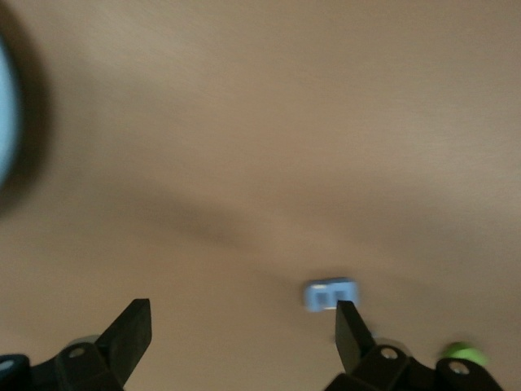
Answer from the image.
How far off are the gripper fingertips from the blue plate @ <10, 151>? No need to be exact. Spell it out. Answer: twenty centimetres
